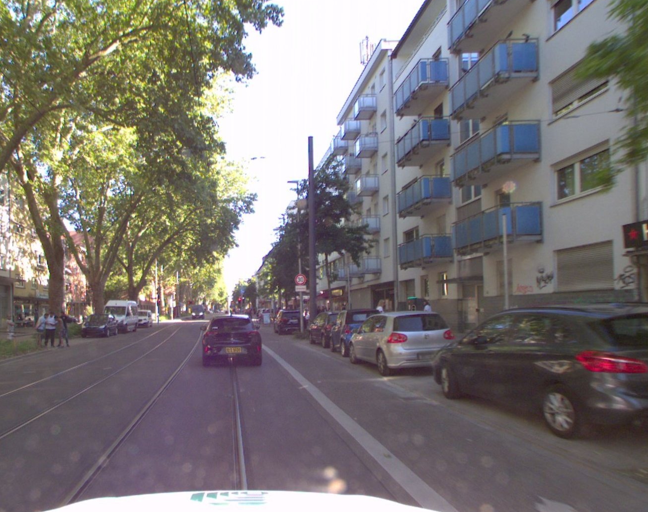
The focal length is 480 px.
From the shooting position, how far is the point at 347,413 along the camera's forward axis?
7.25 metres

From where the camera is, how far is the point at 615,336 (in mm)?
6005

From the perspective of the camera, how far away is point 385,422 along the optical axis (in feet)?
22.1

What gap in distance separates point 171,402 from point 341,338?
941 cm

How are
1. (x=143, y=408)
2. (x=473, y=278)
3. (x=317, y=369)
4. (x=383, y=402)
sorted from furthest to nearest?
(x=473, y=278) > (x=317, y=369) > (x=383, y=402) > (x=143, y=408)

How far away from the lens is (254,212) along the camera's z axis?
55733mm

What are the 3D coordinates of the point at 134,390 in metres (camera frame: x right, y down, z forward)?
(-3.63, 2.53, 8.51)

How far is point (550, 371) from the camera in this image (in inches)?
255

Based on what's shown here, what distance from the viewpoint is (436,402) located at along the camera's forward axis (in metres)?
8.47

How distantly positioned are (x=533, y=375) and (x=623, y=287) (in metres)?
9.76

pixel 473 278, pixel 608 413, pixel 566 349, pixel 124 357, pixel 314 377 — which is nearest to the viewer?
pixel 608 413

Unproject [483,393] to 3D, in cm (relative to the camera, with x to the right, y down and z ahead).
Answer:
(236, 213, 792)

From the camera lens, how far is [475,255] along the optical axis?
76.4 ft

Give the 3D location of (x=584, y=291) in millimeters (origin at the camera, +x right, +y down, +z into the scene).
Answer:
(7515, 1152, 16386)

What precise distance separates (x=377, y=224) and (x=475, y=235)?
15.0m

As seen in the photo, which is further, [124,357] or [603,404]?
[124,357]

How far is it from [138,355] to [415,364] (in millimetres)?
10016

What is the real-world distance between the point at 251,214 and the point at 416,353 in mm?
47193

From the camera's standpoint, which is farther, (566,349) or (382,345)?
(382,345)

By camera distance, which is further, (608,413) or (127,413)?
(127,413)

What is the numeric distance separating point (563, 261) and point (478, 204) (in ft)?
19.2

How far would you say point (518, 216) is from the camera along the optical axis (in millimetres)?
18136

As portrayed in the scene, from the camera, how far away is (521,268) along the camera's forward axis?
19541 mm
